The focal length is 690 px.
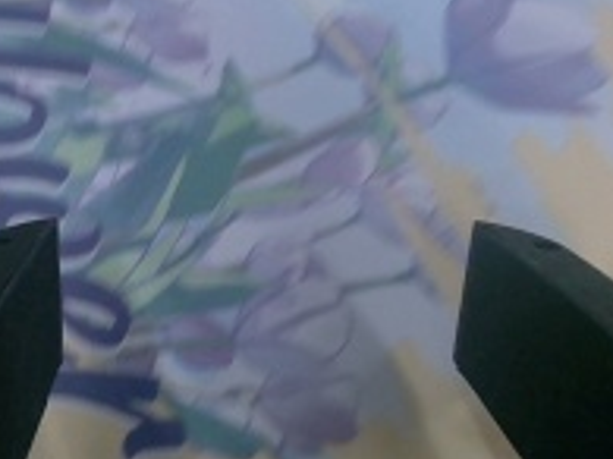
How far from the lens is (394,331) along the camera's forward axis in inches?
5.06

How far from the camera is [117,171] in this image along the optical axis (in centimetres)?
13.1

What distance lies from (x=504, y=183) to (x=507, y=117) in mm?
15

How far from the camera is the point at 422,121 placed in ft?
0.47

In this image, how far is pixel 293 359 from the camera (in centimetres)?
12.4

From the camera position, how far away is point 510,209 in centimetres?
13.9

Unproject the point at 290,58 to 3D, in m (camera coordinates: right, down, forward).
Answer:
(-0.004, -0.036, 0.143)

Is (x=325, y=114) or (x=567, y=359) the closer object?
(x=567, y=359)

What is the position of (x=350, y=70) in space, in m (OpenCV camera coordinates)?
(0.009, -0.033, 0.144)

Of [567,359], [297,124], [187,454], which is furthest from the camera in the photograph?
[297,124]

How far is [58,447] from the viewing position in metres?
0.11

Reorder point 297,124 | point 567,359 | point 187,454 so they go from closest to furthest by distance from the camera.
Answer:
point 567,359 < point 187,454 < point 297,124

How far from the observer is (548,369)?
3.32 inches

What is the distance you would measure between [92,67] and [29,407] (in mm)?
80

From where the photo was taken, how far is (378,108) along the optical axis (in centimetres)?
14.2

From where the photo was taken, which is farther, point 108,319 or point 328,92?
point 328,92

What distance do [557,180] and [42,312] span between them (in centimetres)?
10.2

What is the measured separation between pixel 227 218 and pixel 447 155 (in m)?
0.04

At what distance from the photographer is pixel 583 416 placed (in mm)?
80

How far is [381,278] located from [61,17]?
8.6cm

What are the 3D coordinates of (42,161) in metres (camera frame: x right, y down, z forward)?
(-0.052, -0.013, 0.129)

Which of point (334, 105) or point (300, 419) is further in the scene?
point (334, 105)
